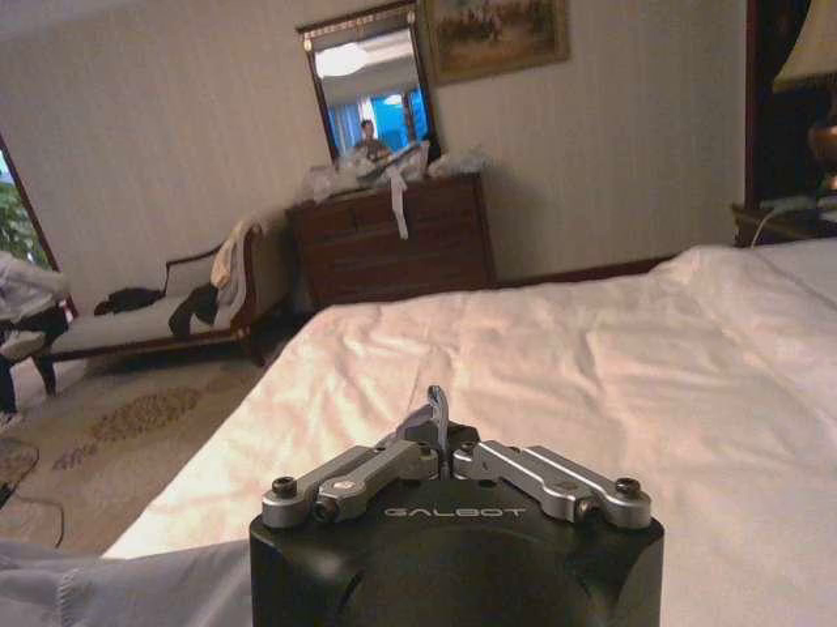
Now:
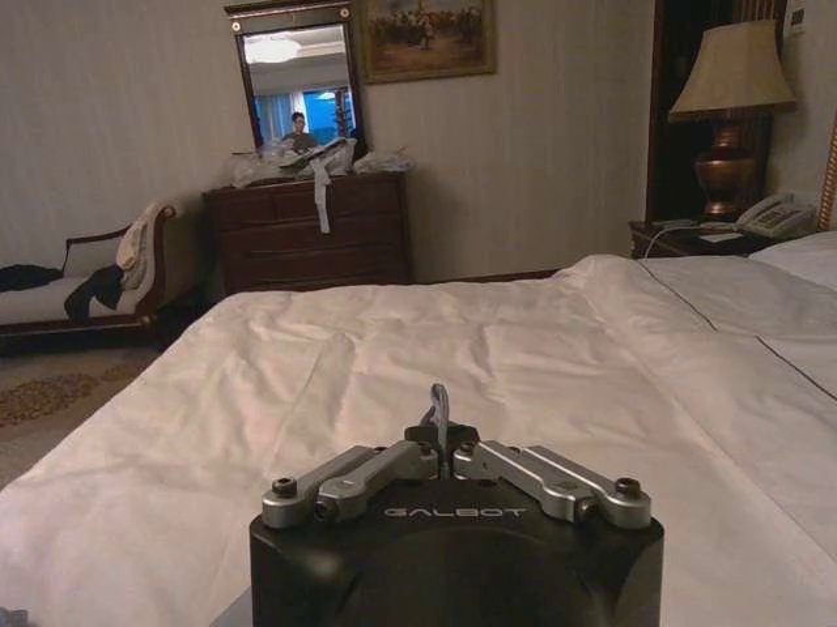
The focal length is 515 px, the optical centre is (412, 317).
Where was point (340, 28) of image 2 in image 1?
[407, 32]
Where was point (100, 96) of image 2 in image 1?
[188, 126]
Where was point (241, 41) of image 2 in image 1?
[312, 57]
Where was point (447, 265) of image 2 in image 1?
[530, 265]
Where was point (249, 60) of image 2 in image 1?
[320, 75]
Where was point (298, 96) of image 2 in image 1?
[366, 102]
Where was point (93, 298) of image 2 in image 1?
[193, 316]
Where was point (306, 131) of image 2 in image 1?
[376, 137]
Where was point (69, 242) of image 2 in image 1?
[169, 264]
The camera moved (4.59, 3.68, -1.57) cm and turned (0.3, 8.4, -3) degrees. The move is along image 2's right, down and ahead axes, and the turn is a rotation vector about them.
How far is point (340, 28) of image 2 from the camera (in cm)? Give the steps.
Same point in image 1: (407, 32)
Lens distortion: small
Without the rotation = (407, 32) rotated by (-0.3, -8.4, 3) degrees = (346, 31)
Shift in x = 346 - 340 = 6 px, too small to triangulate
Estimated depth: about 306.0 cm
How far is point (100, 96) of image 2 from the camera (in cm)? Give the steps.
Same point in image 1: (188, 126)
Lens distortion: small
Without the rotation = (188, 126) rotated by (-0.3, -8.4, 3) degrees = (103, 100)
Shift in y = 100 - 96 = 4 px, too small to triangulate
Estimated depth: about 323.2 cm
